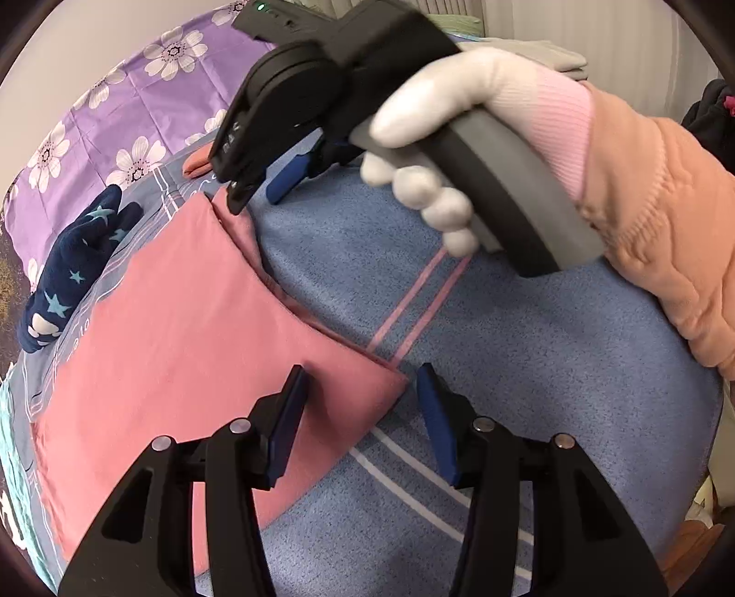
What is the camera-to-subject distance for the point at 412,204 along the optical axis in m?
0.117

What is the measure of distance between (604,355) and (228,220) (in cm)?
26.7

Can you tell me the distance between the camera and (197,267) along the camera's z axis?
0.607 feet

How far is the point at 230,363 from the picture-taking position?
0.135m

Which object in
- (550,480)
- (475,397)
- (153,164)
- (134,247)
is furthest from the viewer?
(153,164)

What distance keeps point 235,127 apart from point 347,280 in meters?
0.099

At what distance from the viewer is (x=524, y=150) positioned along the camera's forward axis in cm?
8.7

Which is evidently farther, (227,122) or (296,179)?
(296,179)

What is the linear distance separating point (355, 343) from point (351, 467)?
0.191 ft

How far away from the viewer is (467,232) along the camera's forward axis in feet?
0.389

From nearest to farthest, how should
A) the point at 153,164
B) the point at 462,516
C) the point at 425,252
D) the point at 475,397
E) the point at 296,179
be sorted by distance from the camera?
1. the point at 462,516
2. the point at 475,397
3. the point at 425,252
4. the point at 296,179
5. the point at 153,164

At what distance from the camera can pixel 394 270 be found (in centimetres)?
15.2

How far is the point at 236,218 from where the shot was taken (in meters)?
0.200

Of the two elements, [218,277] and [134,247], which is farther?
[134,247]

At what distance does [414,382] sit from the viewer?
11.9 cm

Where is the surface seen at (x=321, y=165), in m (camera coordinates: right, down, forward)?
(-0.033, -0.097, 0.189)

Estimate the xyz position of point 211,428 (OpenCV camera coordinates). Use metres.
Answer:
(-0.079, 0.066, 0.117)

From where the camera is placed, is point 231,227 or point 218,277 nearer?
point 218,277

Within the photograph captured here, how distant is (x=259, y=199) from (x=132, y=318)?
0.506 feet

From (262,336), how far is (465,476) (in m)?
0.116

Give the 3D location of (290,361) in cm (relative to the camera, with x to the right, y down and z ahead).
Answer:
(-3.6, 3.0, 12.8)

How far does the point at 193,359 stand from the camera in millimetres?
143

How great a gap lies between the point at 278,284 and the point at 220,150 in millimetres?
85
